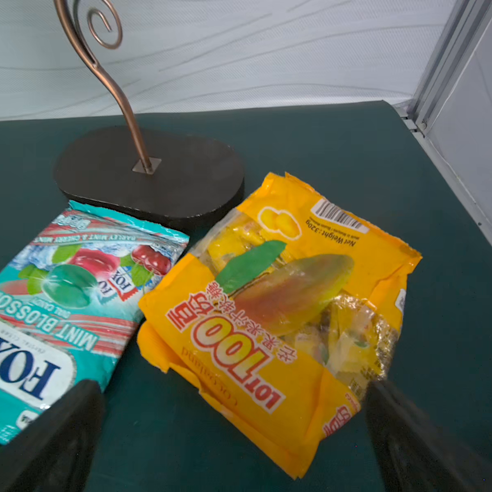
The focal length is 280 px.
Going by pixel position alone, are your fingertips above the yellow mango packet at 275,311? no
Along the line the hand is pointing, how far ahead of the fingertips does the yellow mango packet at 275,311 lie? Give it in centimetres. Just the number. 7.6
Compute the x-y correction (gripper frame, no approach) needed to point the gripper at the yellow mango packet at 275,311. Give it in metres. right by 0.028, then down by 0.030
